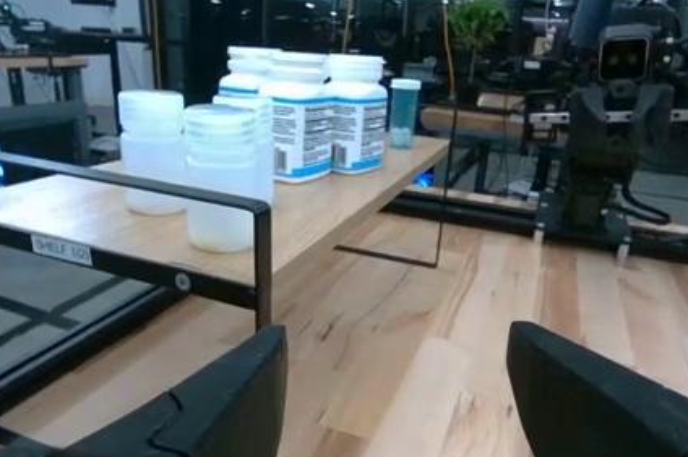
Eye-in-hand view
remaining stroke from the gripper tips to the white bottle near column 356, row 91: 291 millimeters.
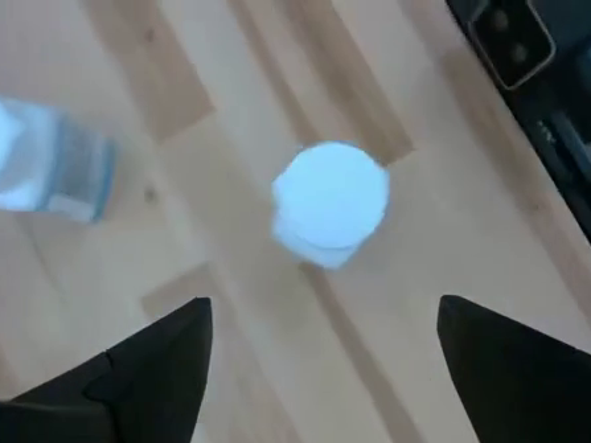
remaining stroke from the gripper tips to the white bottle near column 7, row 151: 73 millimeters.
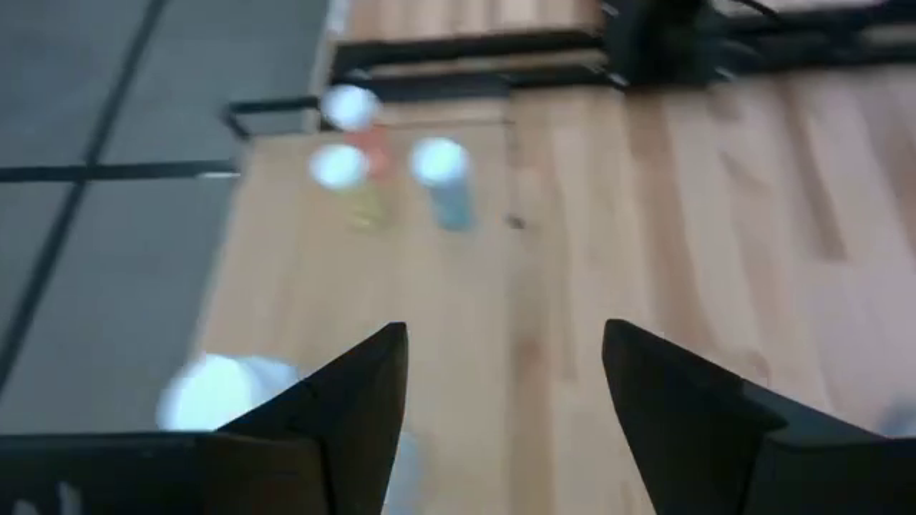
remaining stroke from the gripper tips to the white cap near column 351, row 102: 191 millimeters.
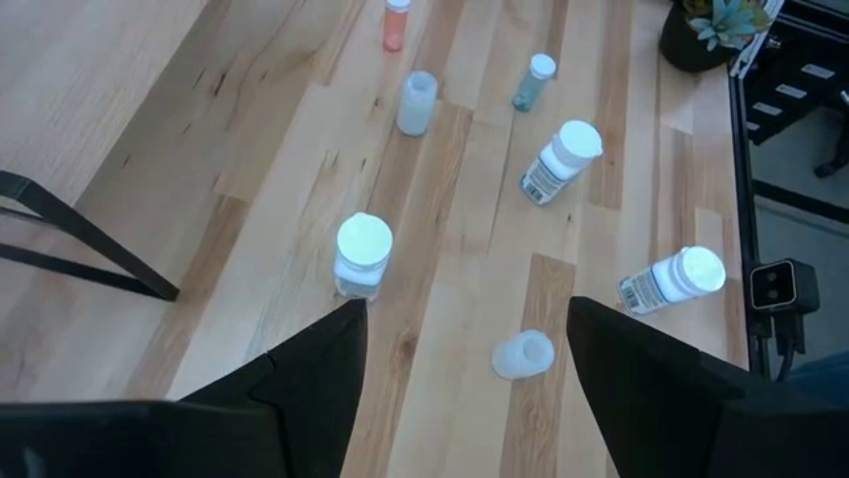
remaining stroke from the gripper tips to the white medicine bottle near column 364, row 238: 189 millimeters.
